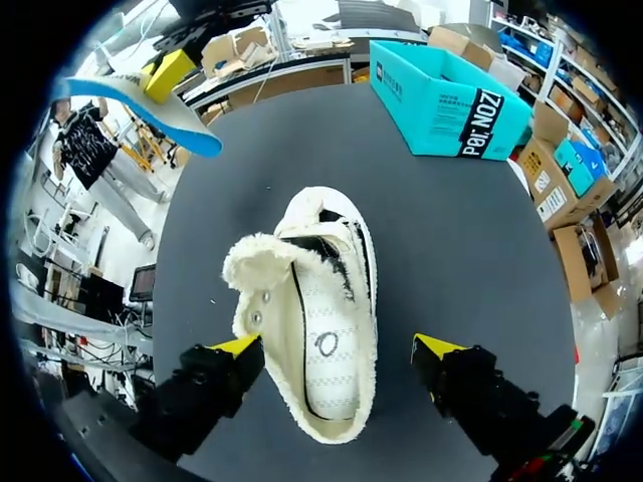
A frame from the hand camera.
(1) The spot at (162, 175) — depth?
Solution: 167.4 cm
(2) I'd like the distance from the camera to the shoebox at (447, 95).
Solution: 18.8 cm
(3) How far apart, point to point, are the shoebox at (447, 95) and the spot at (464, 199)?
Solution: 15.4 cm
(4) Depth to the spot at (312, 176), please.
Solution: 30.1 cm
